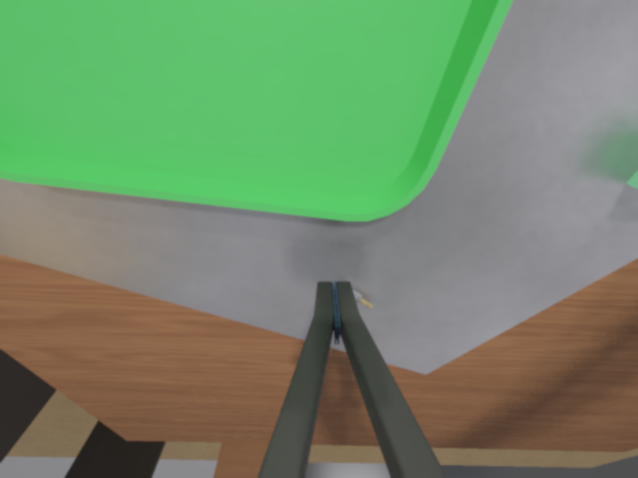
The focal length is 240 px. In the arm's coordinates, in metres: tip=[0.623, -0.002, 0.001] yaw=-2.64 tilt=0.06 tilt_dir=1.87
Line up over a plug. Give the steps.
Plug: pixel (361, 299)
Spot straight below the gripper: (330, 247)
Offset right in the picture: about 0.028 m
Offset up in the picture: about -0.055 m
Picture right, in the arm's axes = (cos(yaw), sin(yaw)) = (cos(-2.64), sin(-2.64)) = (-0.877, -0.481)
Picture up, in the arm's axes = (-sin(yaw), cos(yaw)) = (0.481, -0.877)
Move = offset right * picture right + offset up * picture up = 0.028 * (-0.877, -0.481) + (-0.055) * (0.481, -0.877) = (-0.051, 0.035) m
Target = tip + move = (0.623, -0.002) + (-0.051, 0.035) = (0.572, 0.033) m
Distance to move = sqrt((-0.051)^2 + 0.035^2) = 0.062 m
Lined up before moving (within 0.02 m)? 0.062 >= 0.02, so no
